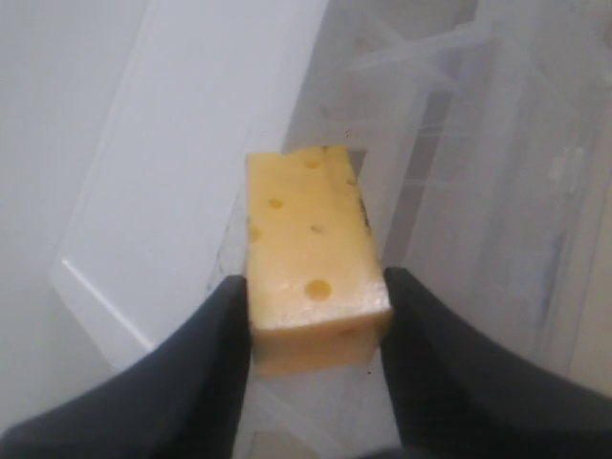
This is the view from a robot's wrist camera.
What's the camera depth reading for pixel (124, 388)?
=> 6.7 centimetres
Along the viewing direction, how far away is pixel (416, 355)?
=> 8.0 centimetres
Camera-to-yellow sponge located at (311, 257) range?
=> 11.1 centimetres
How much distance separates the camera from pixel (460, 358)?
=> 7.7 centimetres
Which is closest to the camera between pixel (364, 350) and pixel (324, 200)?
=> Pixel (364, 350)
